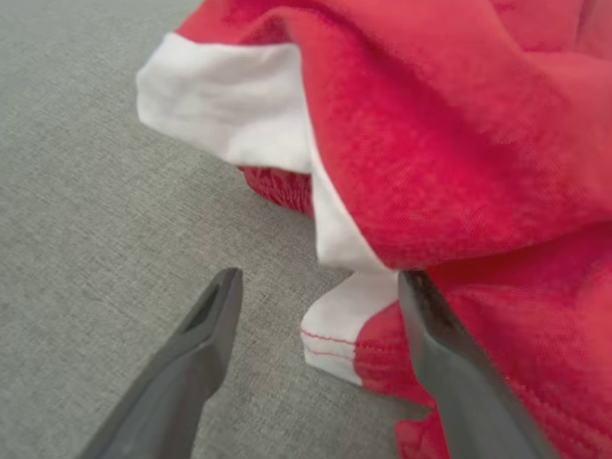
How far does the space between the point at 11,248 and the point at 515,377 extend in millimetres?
175

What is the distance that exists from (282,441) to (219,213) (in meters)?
0.09

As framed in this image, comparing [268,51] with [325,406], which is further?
[325,406]

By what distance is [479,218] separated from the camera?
0.07 m

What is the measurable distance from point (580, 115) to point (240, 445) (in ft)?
0.38

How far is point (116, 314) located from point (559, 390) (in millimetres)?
132

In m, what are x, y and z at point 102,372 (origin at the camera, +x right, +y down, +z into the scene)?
(-0.064, 0.045, 0.125)

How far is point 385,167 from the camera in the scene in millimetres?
74

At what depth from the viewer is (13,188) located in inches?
6.71

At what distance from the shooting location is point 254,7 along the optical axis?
0.09m

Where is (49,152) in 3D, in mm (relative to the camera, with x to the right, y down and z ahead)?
(-116, -35, 183)

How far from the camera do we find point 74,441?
11.5 cm

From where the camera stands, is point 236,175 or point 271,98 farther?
point 236,175

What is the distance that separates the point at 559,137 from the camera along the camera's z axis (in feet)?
0.22

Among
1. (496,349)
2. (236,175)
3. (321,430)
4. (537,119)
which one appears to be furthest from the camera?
(236,175)

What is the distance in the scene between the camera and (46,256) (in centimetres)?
15.0

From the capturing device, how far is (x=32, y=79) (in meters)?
0.22

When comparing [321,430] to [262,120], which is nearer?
[262,120]

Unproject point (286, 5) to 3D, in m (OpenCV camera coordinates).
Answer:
(-0.004, -0.047, 0.082)

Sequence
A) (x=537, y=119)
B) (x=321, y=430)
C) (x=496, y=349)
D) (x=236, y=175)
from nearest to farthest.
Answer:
(x=537, y=119)
(x=496, y=349)
(x=321, y=430)
(x=236, y=175)

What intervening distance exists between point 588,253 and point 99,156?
0.19 metres

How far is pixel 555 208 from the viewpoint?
2.76 inches

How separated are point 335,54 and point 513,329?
7.0 centimetres
